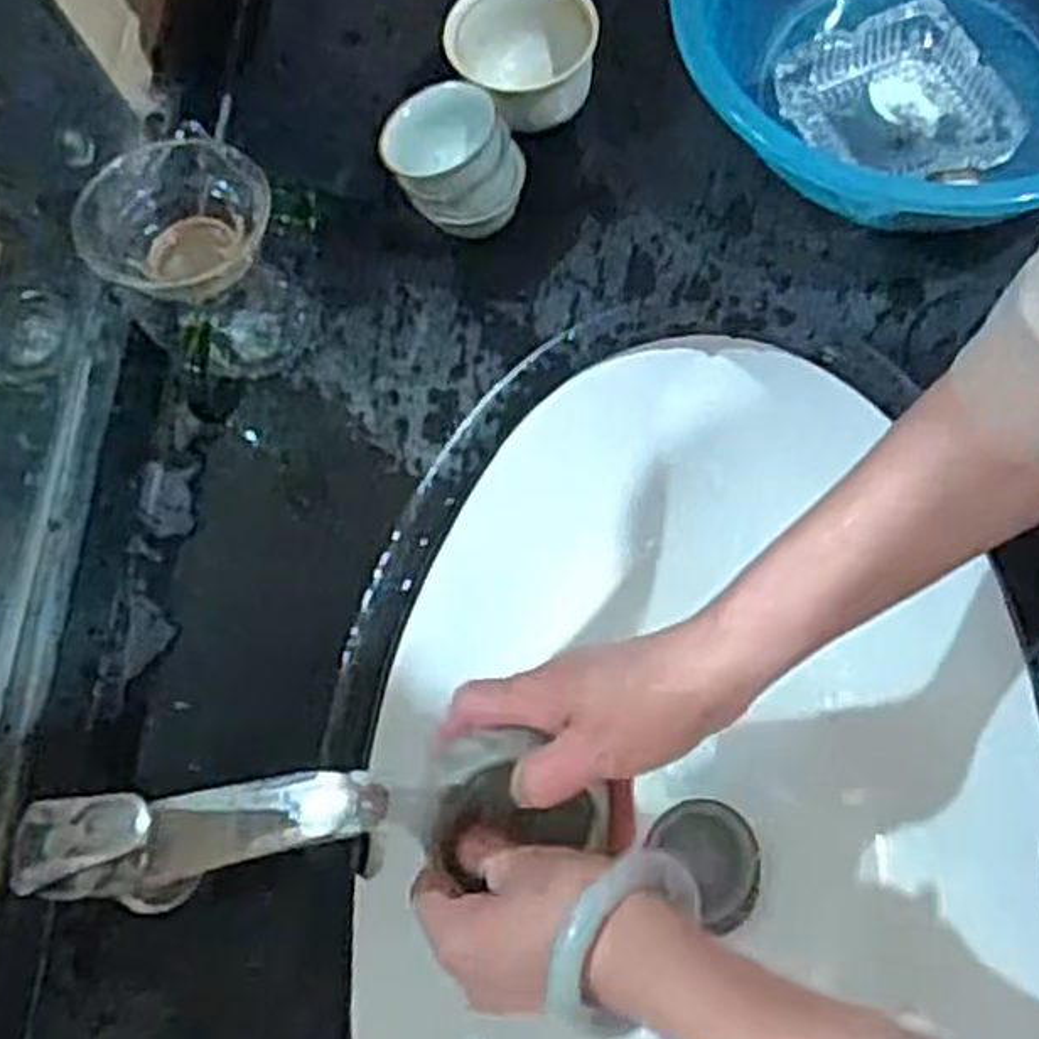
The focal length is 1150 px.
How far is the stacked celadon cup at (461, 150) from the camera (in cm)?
59.3
